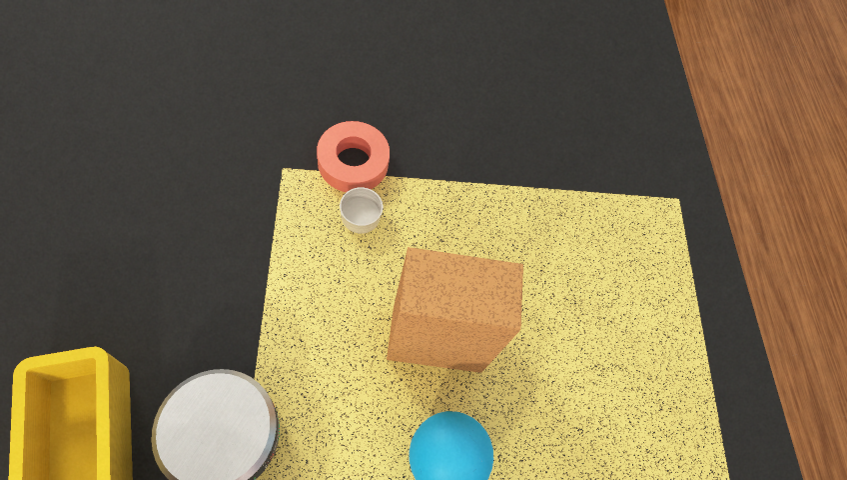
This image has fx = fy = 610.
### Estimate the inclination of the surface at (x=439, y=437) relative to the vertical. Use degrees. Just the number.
60

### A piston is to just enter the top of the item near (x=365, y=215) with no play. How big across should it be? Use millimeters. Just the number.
35

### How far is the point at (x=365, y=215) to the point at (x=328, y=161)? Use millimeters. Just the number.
59

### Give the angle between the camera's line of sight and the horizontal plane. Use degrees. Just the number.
64

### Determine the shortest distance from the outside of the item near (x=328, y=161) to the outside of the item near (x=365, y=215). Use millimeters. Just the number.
5

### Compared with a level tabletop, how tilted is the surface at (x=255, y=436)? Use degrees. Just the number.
0

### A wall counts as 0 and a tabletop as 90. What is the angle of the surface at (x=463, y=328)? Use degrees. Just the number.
0

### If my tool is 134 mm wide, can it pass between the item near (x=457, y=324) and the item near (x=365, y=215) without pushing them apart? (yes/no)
No.

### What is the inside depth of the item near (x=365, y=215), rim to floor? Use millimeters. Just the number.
15

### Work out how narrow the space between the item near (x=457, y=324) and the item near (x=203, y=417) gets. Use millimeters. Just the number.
94

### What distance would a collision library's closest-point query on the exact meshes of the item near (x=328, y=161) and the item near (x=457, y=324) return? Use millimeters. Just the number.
113

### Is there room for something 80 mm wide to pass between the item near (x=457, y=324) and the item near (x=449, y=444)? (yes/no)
No.

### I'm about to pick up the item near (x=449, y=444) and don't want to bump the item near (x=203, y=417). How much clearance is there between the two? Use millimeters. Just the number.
97

